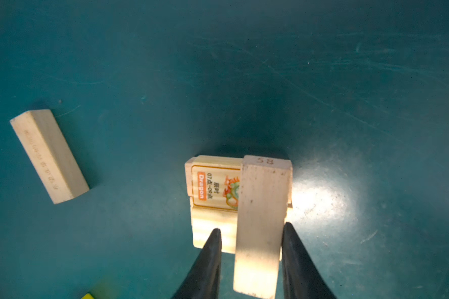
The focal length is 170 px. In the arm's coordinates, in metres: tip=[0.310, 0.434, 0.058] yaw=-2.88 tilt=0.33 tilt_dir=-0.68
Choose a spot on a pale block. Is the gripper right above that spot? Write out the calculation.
Pale block: pixel (71, 180)
Spot straight below the gripper: (242, 235)
Error right in the picture ≈ -0.159 m
Error up in the picture ≈ 0.005 m
Picture right, in the arm's axes = (cos(yaw), sin(yaw)) = (cos(-2.88), sin(-2.88)) = (-0.966, -0.259)
Picture up, in the arm's axes = (-sin(yaw), cos(yaw)) = (0.259, -0.966)
Move = error right × picture right + error up × picture up = -0.159 × (-0.966, -0.259) + 0.005 × (0.259, -0.966) = (0.155, 0.036) m
Goal = tip + move = (0.310, 0.434) + (0.155, 0.036) = (0.465, 0.470) m
Length of the move = √(0.155² + 0.036²) = 0.159 m
Lined up (within 0.02 m)? 0.159 ≥ 0.02, so no
